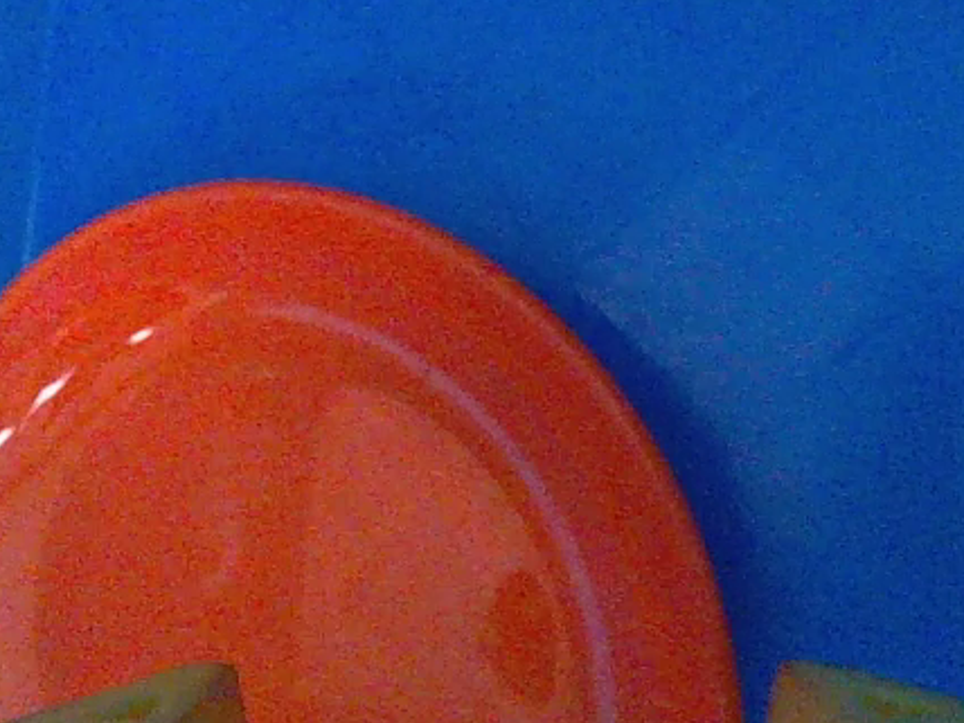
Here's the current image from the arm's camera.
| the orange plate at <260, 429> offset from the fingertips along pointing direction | 2.2 in |
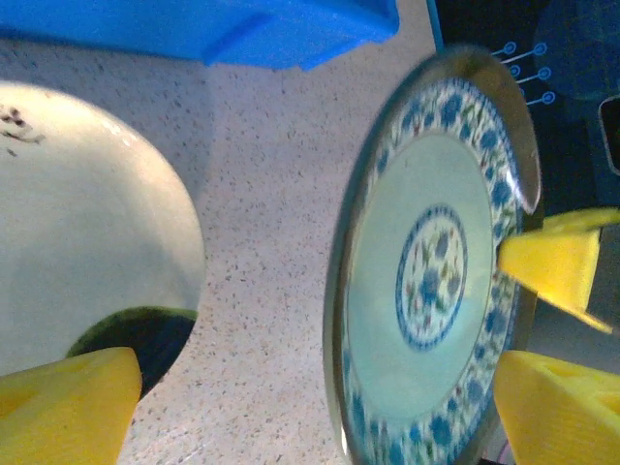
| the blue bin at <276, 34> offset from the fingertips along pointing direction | 7.0 in |
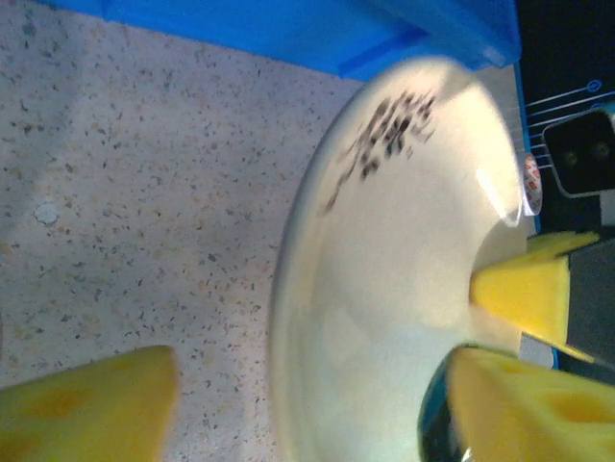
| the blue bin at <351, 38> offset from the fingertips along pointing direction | 6.5 in |
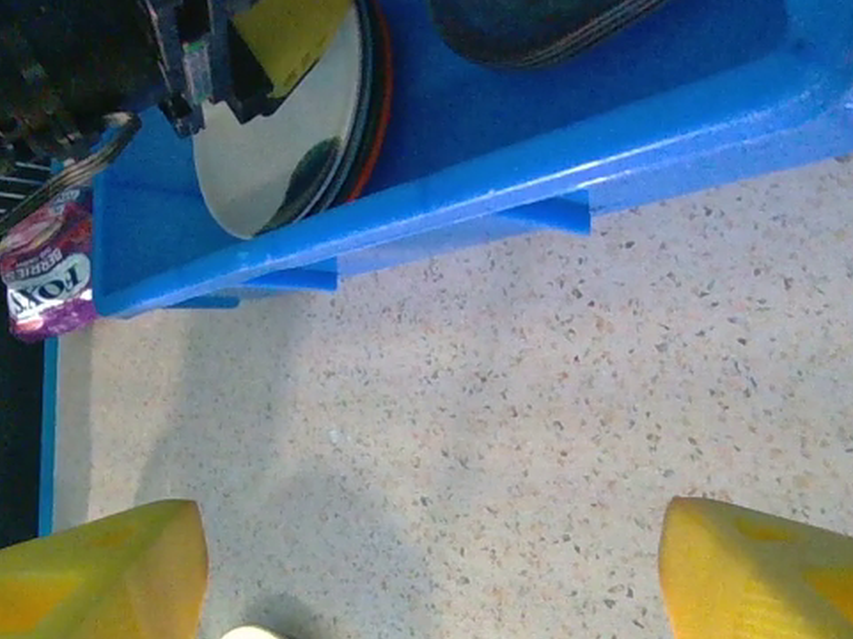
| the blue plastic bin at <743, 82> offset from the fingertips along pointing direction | 2.6 in |
